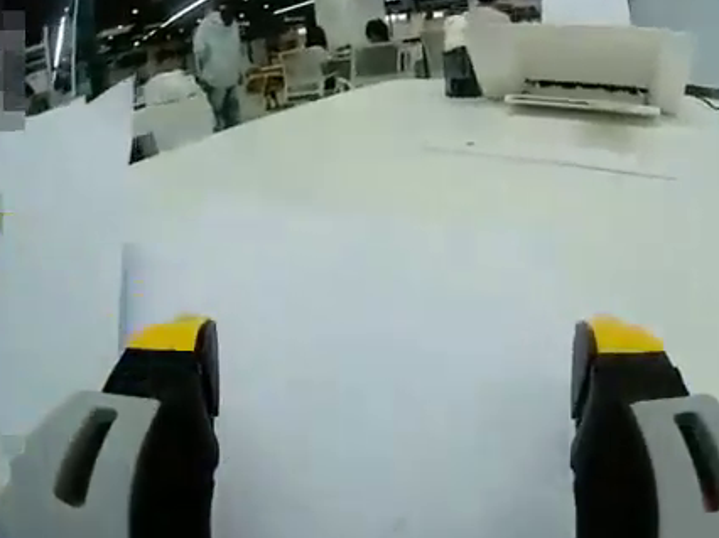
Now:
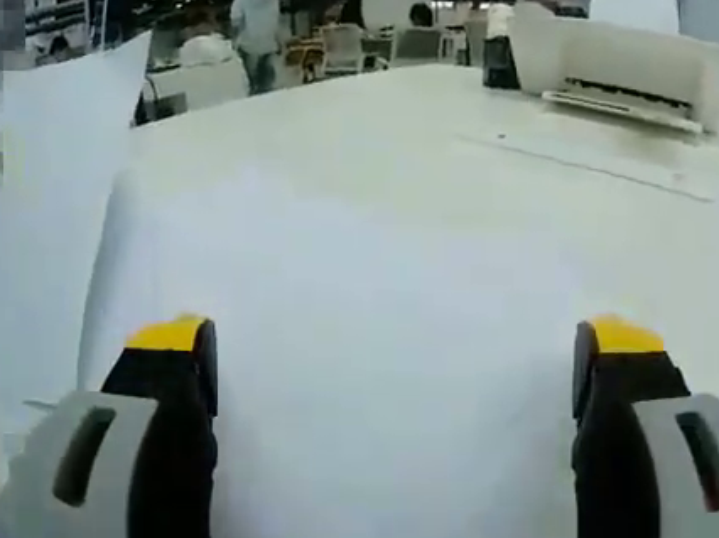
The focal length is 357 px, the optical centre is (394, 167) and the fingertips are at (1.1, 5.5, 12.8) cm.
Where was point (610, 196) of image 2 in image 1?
[579, 189]
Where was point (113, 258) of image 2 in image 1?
[126, 297]
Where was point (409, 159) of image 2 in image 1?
[388, 174]
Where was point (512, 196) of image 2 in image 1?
[488, 197]
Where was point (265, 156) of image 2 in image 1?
[253, 184]
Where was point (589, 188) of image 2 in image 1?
[559, 183]
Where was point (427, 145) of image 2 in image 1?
[403, 159]
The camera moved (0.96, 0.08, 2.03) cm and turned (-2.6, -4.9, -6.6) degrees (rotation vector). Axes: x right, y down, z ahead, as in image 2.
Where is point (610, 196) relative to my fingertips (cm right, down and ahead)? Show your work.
In image 1: (579, 189)
Lens distortion: too large to triangulate
Depth by eye ≈ 24.2 cm
Right of the camera ≈ 16.9 cm
Down from the camera ≈ 2.3 cm
Offset = (right, down, depth) - fingertips = (16.9, 2.3, 24.2) - (1.1, 5.5, 12.8) = (15.8, -3.2, 11.4) cm
Between the fingers? no
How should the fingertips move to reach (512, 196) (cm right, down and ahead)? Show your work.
In image 1: (488, 197)
Lens distortion: small
With the camera's turn undone = (488, 197) rotated by (2.6, 4.9, 6.6) degrees = (518, 194)
Disparity in x = 518 - 512 = 6 px, too small to triangulate
Depth by eye ≈ 25.0 cm
Right of the camera ≈ 8.6 cm
Down from the camera ≈ 2.1 cm
Offset = (right, down, depth) - fingertips = (8.6, 2.1, 25.0) - (1.1, 5.5, 12.8) = (7.5, -3.4, 12.2) cm
Between the fingers? no
